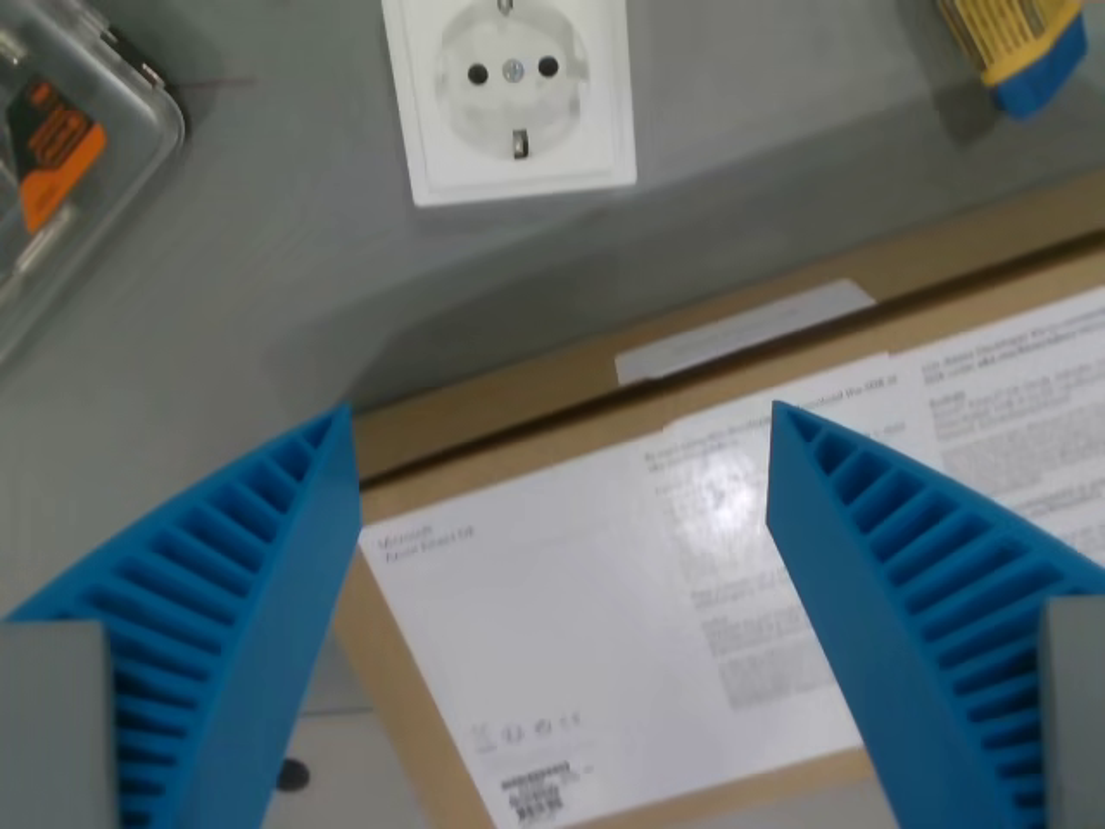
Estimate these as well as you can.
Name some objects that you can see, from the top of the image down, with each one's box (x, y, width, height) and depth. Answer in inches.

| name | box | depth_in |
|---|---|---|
| white power socket | [383, 0, 254, 206] | 11.2 |
| clear plastic case | [0, 0, 185, 370] | 11.6 |
| yellow and blue object | [938, 0, 150, 119] | 11.2 |
| brown cardboard box | [356, 171, 749, 307] | 12.8 |
| brown cardboard box | [337, 237, 768, 592] | 12.8 |

